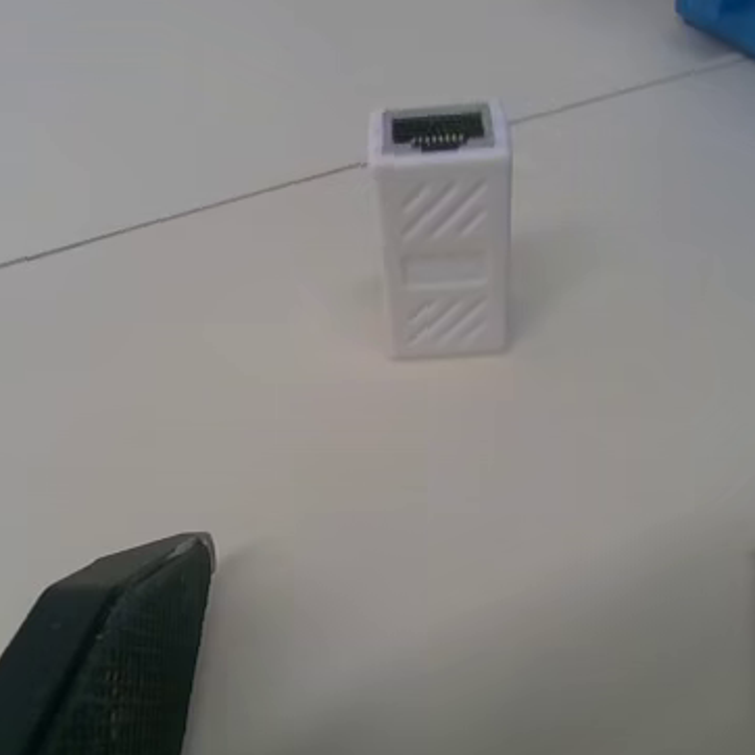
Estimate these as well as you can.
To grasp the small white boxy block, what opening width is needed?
It measures about 19 mm.
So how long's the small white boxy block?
It measures roughly 38 mm.
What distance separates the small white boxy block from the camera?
The camera is 116 mm from the small white boxy block.
